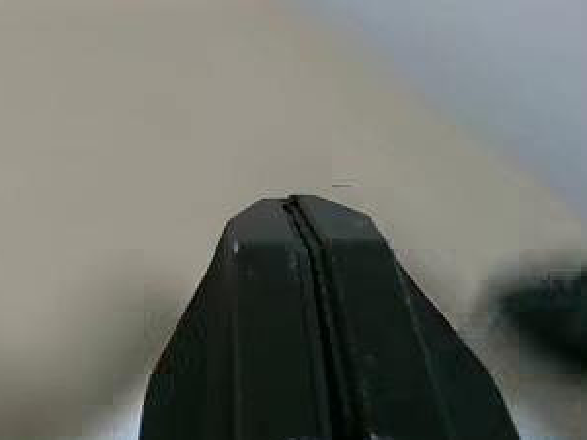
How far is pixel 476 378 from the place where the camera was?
0.068m

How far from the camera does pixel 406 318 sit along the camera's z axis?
0.070m

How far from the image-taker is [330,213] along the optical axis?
0.085 metres

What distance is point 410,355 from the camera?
0.220ft

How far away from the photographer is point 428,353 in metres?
0.069

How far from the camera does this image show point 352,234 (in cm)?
7.9

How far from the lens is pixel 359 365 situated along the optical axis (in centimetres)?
6.5

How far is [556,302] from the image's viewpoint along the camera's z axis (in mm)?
247

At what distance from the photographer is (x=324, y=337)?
7.0 cm
